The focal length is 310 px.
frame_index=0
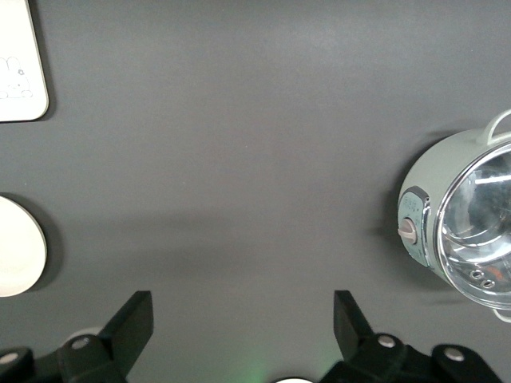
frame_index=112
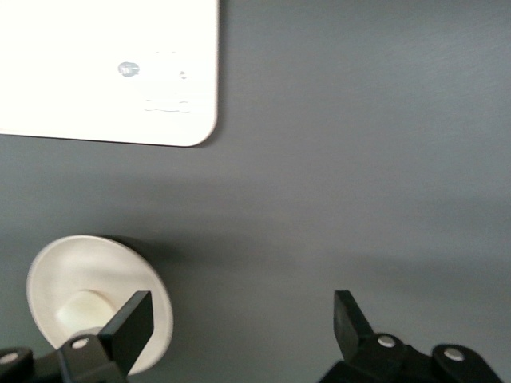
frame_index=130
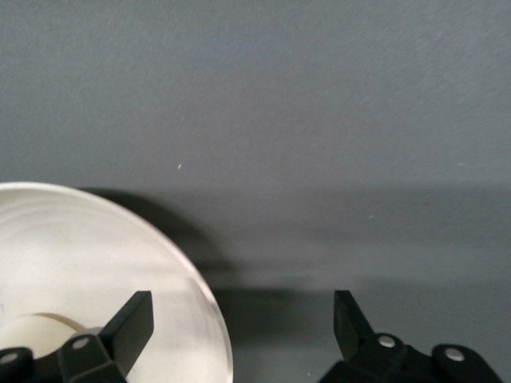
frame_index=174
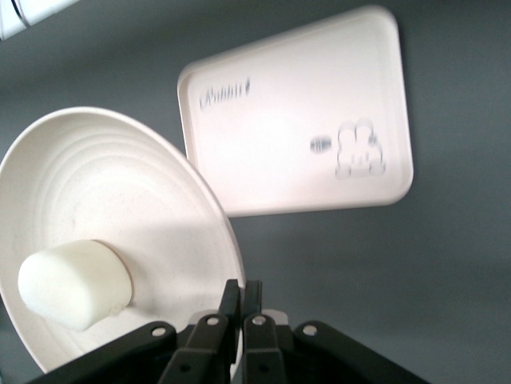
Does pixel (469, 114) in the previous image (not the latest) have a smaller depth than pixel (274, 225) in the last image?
Yep

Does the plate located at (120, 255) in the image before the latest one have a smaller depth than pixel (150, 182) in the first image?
Yep

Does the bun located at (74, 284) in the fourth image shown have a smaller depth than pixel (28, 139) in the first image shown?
Yep

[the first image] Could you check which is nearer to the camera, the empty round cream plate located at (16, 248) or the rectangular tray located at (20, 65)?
The rectangular tray

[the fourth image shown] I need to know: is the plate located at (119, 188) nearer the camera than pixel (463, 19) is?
Yep

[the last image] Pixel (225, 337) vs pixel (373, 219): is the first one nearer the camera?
Yep

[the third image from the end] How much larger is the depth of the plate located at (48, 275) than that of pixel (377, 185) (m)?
0.08 m

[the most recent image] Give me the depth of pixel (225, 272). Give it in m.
0.17 m

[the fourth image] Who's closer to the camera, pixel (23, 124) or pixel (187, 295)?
Pixel (187, 295)

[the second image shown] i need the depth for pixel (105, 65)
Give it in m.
0.34 m

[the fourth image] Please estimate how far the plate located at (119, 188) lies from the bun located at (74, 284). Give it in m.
0.06 m

